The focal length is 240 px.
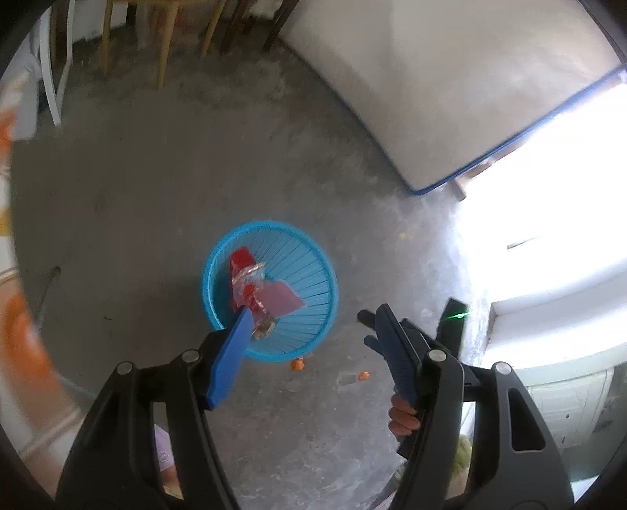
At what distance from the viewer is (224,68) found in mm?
799

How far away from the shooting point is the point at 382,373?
2.341 feet

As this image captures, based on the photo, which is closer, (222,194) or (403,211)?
(222,194)

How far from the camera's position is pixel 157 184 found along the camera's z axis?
1.812 feet

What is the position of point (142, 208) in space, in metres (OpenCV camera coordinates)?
(-0.459, -0.111, 0.515)

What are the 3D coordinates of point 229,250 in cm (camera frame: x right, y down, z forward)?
(-15.9, 0.1, 42.7)

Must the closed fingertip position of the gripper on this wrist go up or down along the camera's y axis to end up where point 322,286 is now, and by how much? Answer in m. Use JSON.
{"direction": "down", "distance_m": 0.039}

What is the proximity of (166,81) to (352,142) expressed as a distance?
0.866m

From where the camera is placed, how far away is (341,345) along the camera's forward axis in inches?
26.63

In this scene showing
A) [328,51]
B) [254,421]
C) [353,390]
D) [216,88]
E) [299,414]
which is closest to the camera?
[254,421]

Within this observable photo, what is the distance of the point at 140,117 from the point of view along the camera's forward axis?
22.14 inches

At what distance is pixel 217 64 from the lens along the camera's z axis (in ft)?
2.583

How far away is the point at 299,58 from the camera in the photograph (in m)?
1.077

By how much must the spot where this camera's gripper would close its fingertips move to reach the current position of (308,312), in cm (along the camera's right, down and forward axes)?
(-1.4, 9.6, 36.9)

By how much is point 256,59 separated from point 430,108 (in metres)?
0.885

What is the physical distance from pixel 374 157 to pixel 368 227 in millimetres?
400

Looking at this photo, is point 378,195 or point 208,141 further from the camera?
point 378,195

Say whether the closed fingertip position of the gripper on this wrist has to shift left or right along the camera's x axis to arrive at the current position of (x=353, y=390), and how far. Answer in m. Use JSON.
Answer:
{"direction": "right", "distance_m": 0.117}

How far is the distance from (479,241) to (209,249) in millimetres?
1685

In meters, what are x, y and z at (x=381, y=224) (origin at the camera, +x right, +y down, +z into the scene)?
(0.262, -0.103, 0.930)

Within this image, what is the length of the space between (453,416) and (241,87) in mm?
1109

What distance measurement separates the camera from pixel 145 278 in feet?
1.562

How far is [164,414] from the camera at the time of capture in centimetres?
38.7

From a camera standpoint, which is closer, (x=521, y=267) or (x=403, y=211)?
(x=403, y=211)

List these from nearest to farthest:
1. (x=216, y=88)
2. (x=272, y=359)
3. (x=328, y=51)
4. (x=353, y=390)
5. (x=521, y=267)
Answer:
(x=272, y=359) → (x=353, y=390) → (x=216, y=88) → (x=328, y=51) → (x=521, y=267)

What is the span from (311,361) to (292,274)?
0.882ft

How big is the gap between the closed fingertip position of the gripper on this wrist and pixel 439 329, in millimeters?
220
